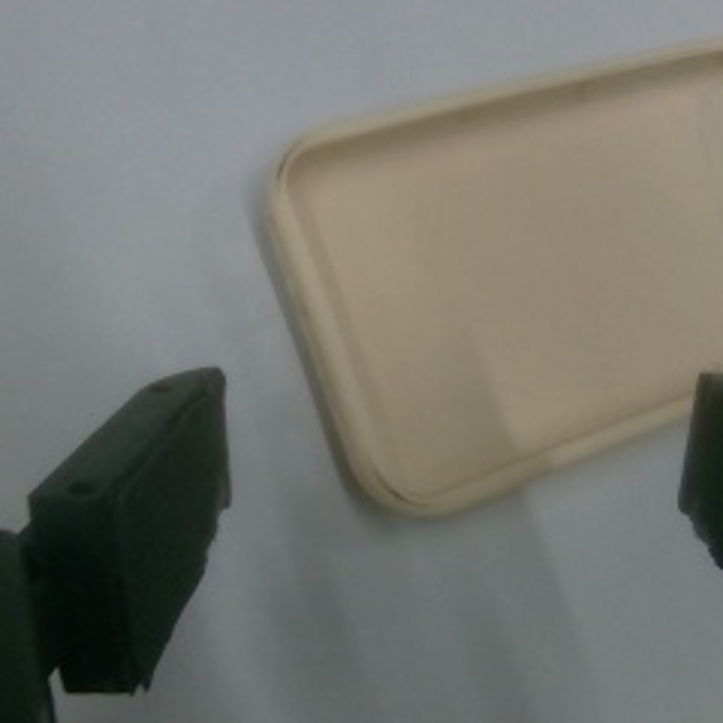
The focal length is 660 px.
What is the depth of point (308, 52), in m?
0.148
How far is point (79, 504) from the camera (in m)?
0.061
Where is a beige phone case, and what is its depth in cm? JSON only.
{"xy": [604, 272], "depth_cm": 15.6}
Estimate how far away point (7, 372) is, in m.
0.124
